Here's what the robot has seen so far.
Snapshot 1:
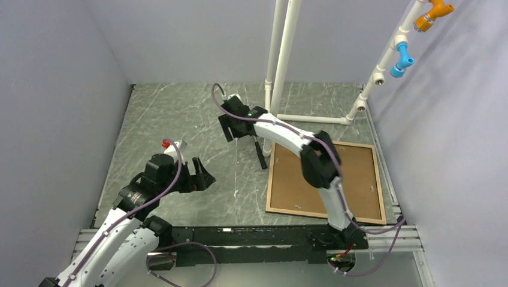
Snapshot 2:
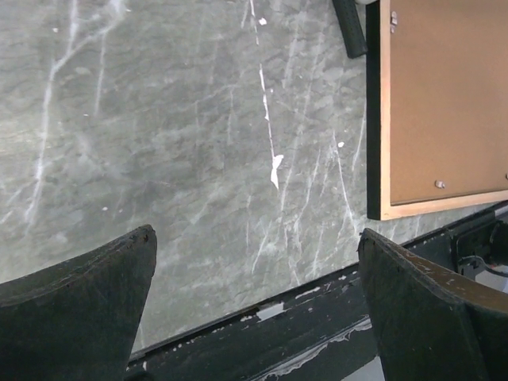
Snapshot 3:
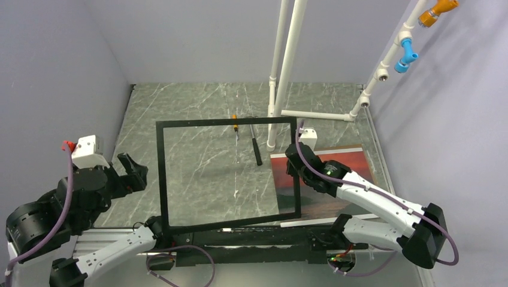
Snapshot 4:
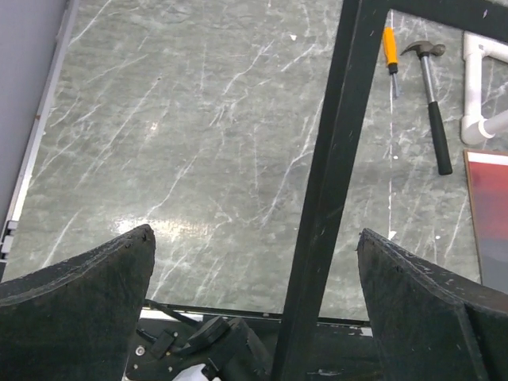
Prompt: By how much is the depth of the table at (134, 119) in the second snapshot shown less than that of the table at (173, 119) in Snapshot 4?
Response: 23.3 centimeters.

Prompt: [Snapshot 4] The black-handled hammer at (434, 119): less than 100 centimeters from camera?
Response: Yes.

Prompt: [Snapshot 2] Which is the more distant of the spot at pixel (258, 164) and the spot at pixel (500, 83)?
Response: The spot at pixel (500, 83).

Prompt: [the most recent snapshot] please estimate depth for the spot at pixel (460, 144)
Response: 57.0 centimeters.

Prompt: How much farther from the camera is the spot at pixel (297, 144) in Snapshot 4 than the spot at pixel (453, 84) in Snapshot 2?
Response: 9.7 centimeters.

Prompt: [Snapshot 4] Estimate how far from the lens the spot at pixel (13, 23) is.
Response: 41.7 centimeters.

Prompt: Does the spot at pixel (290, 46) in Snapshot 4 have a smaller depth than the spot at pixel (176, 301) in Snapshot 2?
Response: No.

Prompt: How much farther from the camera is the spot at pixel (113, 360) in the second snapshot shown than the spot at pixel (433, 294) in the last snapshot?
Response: 3.3 centimeters.

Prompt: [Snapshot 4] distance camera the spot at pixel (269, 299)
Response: 46.2 centimeters.

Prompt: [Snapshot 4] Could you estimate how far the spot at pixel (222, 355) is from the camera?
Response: 30.0 centimeters.

